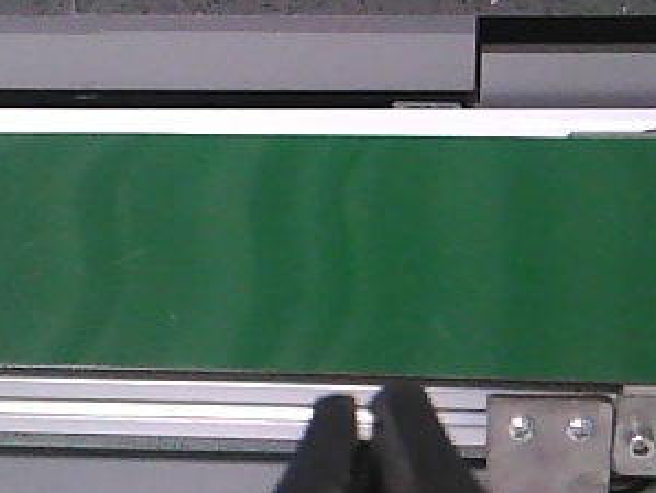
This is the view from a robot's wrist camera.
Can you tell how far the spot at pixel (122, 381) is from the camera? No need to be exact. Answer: 0.30 m
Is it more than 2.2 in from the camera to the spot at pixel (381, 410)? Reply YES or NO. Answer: YES
